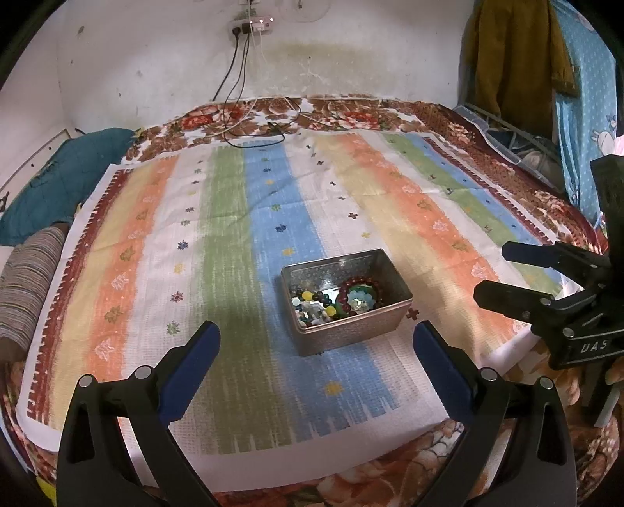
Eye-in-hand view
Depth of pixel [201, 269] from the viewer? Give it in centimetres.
35.7 centimetres.
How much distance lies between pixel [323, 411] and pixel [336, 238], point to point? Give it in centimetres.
28.5 centimetres.
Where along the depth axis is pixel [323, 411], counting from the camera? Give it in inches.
8.7 inches.
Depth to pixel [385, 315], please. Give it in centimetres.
26.2 centimetres.
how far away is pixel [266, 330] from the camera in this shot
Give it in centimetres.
29.6 centimetres.
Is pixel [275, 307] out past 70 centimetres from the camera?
No.
